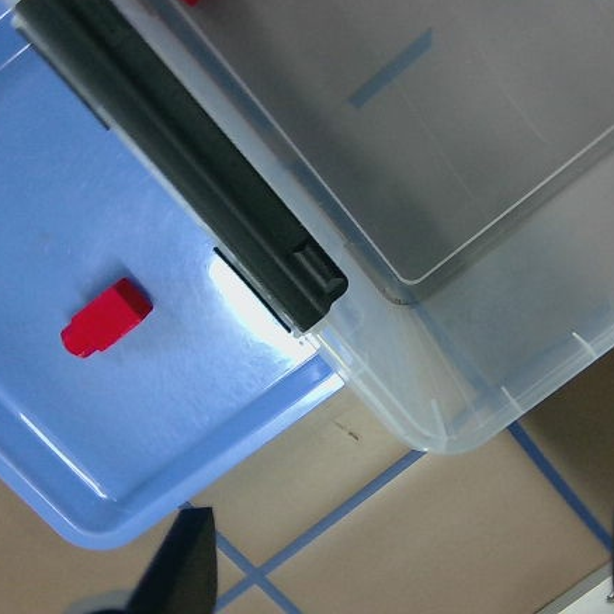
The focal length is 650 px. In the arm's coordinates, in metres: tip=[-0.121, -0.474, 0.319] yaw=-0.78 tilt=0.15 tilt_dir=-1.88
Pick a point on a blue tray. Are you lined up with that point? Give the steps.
Blue tray: at (37, 210)
Going straight down, the gripper lands at: (353, 255)
Error right in the image: about -0.218 m
Error up in the image: about 0.036 m
Image right, in the arm's axes = (cos(yaw), sin(yaw)) = (cos(-0.78), sin(-0.78)) = (0.711, -0.703)
Image up, in the arm's axes = (-sin(yaw), cos(yaw)) = (0.703, 0.711)
Move = error right * image right + error up * image up = -0.218 * (0.711, -0.703) + 0.036 * (0.703, 0.711) = (-0.130, 0.179) m
New position = tip + move = (-0.121, -0.474) + (-0.130, 0.179) = (-0.251, -0.295) m
Distance to move = sqrt((-0.130)^2 + 0.179^2) = 0.221 m
Lined up (within 0.02 m)? 0.221 >= 0.02, so no
